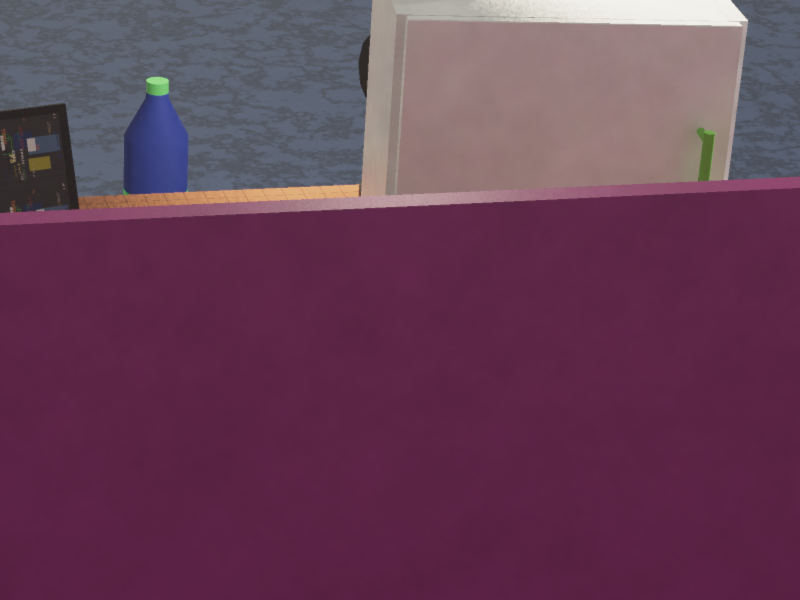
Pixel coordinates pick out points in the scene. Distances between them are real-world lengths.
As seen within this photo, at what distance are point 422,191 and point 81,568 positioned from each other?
762 millimetres

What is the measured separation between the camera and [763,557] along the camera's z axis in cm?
171.1

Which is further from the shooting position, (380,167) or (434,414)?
(380,167)

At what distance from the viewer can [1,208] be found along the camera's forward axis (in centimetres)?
220.8

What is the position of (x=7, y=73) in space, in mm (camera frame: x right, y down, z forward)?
(-948, -547, 5625)

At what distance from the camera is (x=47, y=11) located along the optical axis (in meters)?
6.091

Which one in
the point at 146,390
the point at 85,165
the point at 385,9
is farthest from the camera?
the point at 85,165

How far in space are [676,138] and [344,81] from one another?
11.583ft

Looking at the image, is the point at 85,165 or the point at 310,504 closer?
the point at 310,504

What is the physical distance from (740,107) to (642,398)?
4.194 metres

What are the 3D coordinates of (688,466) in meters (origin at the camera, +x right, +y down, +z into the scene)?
(0.206, 0.119, 1.659)

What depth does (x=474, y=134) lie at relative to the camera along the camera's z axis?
86.97 inches

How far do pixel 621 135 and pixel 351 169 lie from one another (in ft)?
9.744

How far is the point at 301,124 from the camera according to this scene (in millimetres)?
5425

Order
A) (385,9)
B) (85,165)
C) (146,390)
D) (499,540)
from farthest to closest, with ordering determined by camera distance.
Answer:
(85,165), (385,9), (499,540), (146,390)

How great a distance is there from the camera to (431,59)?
2172mm

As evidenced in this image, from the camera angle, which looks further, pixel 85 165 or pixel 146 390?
pixel 85 165

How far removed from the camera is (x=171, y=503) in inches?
61.32

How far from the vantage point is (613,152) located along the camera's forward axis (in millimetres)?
2235

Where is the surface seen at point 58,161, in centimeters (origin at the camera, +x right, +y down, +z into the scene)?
(-32.8, -13.3, 223.4)

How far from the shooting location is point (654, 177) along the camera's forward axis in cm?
225.2

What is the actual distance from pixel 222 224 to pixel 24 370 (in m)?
0.157

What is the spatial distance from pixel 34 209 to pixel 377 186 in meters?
0.335
